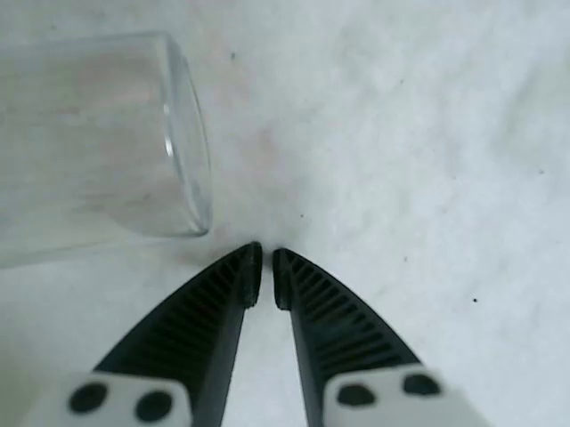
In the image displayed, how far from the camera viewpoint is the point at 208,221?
0.468 ft

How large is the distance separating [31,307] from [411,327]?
146 mm

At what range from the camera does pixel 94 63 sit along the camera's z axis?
121 millimetres

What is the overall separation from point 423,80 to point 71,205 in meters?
0.125

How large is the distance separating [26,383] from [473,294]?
0.589ft

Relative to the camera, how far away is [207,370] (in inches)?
3.43

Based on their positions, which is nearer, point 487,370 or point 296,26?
point 296,26

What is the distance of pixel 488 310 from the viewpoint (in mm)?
168

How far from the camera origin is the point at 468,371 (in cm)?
17.7

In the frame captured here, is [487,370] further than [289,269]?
Yes

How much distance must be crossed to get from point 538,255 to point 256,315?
116 millimetres

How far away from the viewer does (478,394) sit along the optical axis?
0.594ft

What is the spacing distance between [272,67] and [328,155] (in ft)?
0.113

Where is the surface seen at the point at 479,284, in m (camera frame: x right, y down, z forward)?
(0.076, 0.029, 0.164)

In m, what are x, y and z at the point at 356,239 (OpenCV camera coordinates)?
(0.024, 0.010, 0.152)

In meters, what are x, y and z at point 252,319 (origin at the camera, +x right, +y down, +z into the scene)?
(-0.016, 0.041, 0.157)

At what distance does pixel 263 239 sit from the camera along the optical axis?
0.147m

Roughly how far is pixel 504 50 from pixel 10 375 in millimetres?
215

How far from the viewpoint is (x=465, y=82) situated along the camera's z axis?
13.9 centimetres

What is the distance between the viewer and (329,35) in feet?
0.424
